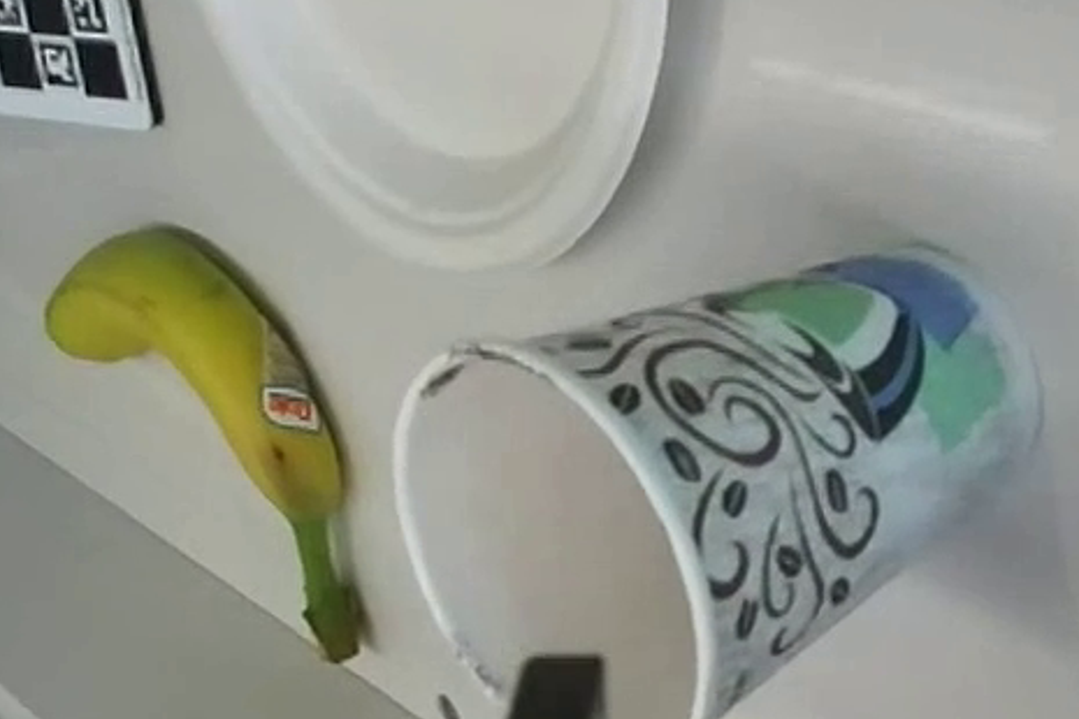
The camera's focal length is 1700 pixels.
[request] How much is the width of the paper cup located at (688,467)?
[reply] Somewhere near 6.9 cm.
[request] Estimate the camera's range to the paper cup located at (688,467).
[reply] About 28.2 cm from the camera.
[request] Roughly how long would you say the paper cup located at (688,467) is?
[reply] Somewhere around 12.4 cm.
